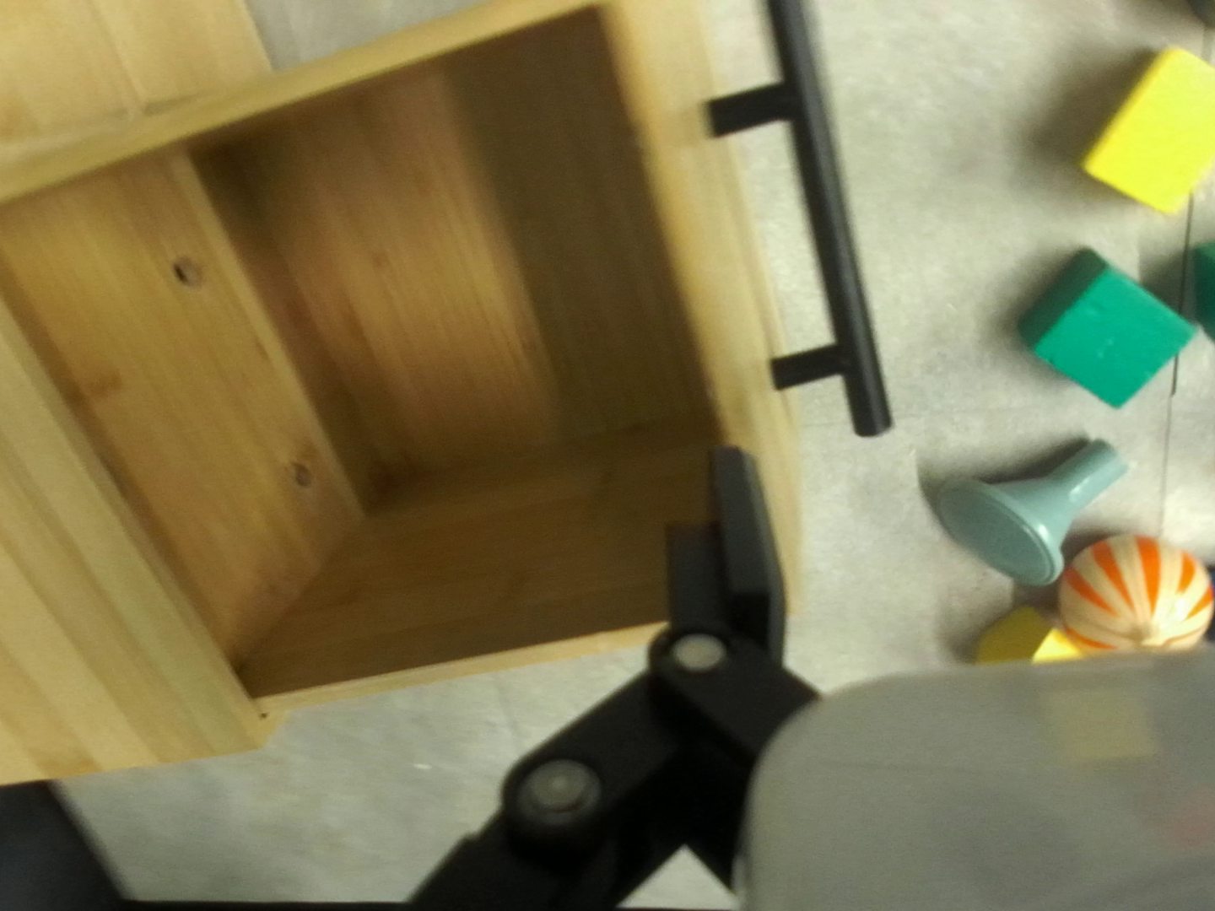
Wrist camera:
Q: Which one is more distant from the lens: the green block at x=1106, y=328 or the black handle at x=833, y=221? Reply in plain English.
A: Looking at the green block at x=1106, y=328 and the black handle at x=833, y=221, the one further back is the green block.
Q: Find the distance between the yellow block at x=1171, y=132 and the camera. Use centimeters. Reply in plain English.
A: The yellow block at x=1171, y=132 appears at a camera distance of 27.0 cm.
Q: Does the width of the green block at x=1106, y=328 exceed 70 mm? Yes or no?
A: no
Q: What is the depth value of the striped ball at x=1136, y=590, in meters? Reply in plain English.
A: The striped ball at x=1136, y=590 appears at a camera distance of 0.340 m.
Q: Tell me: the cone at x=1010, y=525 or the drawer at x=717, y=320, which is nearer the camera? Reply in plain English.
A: Looking at the cone at x=1010, y=525 and the drawer at x=717, y=320, what sits nearer the lens is the drawer.
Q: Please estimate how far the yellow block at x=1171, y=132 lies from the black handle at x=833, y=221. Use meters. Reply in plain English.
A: The straight-line distance between the yellow block at x=1171, y=132 and the black handle at x=833, y=221 is 0.110 m.
